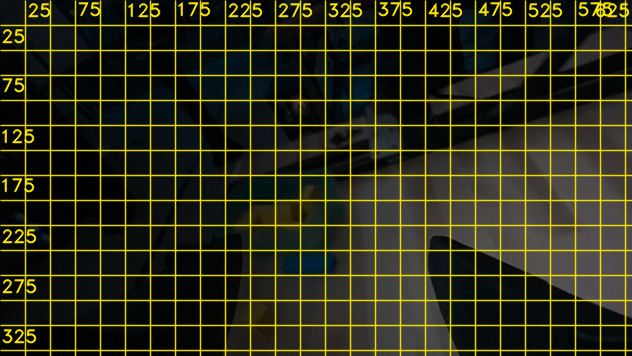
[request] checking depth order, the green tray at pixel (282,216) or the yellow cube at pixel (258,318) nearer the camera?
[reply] The yellow cube
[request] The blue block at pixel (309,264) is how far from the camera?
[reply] 50.6 cm
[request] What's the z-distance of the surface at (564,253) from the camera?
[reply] 38.6 cm
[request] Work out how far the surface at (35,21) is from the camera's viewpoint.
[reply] 385.4 cm
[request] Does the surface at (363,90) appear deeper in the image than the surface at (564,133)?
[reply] Yes
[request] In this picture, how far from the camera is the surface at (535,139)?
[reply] 52.7 cm
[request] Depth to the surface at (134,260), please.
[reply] 237.1 cm
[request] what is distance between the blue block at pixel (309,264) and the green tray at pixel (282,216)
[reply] 10.5 cm
